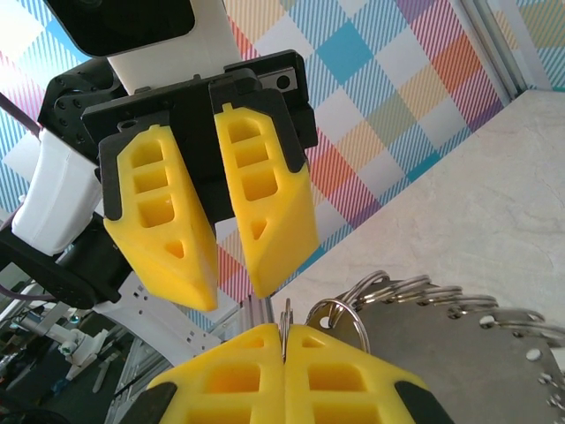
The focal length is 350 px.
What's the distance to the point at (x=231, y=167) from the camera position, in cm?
Around 11.1 centimetres.
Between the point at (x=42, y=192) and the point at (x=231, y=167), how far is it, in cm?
Roughly 29.2 centimetres.
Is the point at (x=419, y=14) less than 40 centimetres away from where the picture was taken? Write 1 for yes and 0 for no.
0
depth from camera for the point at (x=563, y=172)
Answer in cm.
It's 51.0 centimetres away.
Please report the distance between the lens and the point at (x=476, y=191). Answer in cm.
60.3 centimetres from the camera.
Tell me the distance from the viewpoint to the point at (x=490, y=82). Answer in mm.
The depth is 756 millimetres.
